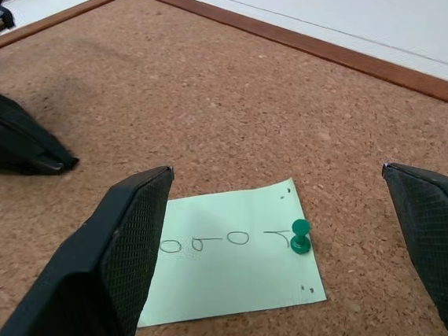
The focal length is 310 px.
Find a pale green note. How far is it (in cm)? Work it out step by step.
Location: (224, 263)
Edges: (211, 194), (232, 312)
Span in pixels = sqrt((232 - 211)^2 + (312 - 194)^2) = 120 px
Actual span: about 4.9 cm
Distance from the camera = focal length * actual span / span in pixels = 310 * 4.9 / 120 = 12.7 cm
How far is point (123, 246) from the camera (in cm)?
6.6
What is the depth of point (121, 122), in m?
0.176
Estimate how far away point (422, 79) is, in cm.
18.1
